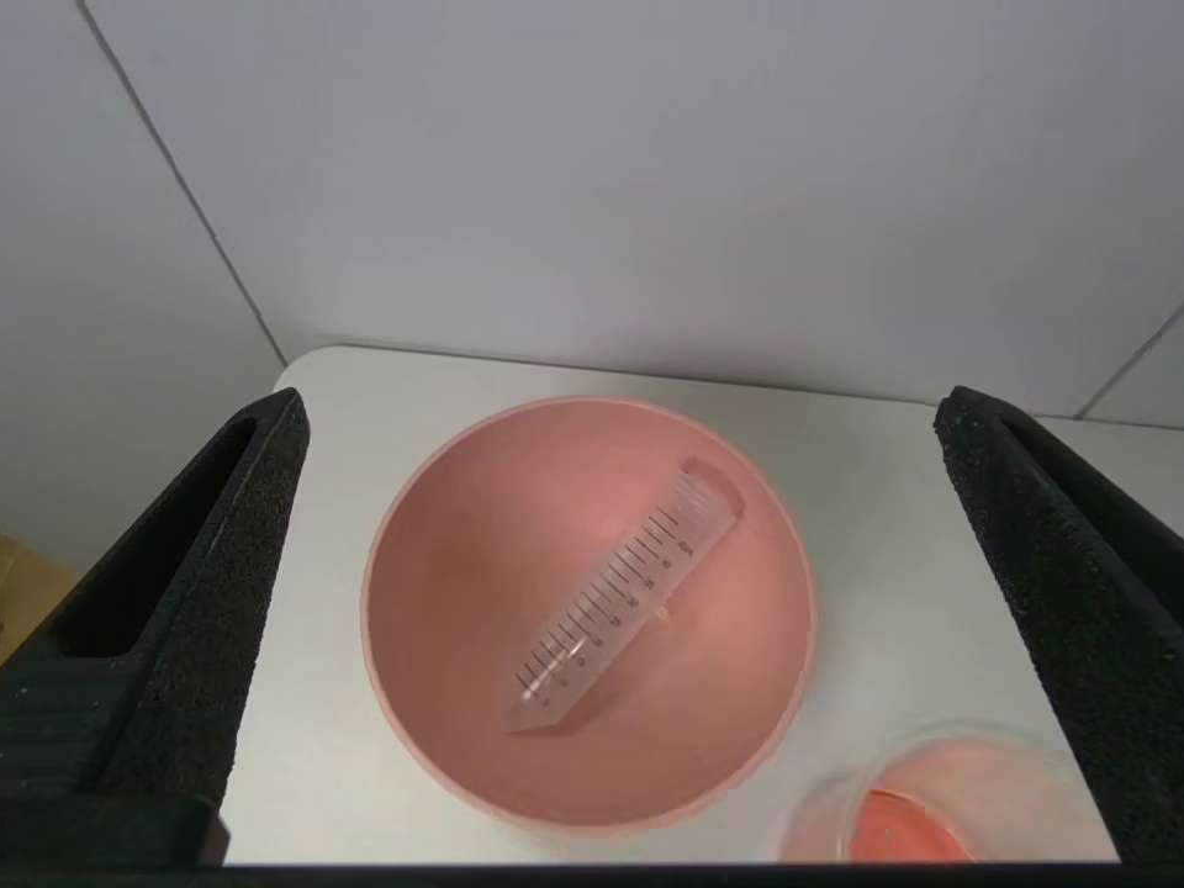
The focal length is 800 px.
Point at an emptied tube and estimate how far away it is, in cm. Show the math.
Pixel: (627, 600)
Edge pixels: (504, 727), (723, 479)
Span in pixels = sqrt((723 - 504)^2 + (727 - 479)^2) = 331 px
True span ≈ 12.1 cm
Depth = focal length * true span / span in pixels = 800 * 12.1 / 331 = 29.2 cm
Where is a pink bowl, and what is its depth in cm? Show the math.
Pixel: (447, 691)
Edge pixels: (364, 612), (813, 612)
Span in pixels = 813 - 364 = 449 px
True span ≈ 14.8 cm
Depth = focal length * true span / span in pixels = 800 * 14.8 / 449 = 26.4 cm
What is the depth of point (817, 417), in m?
0.380
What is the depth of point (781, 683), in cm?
25.1
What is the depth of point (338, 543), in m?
0.361
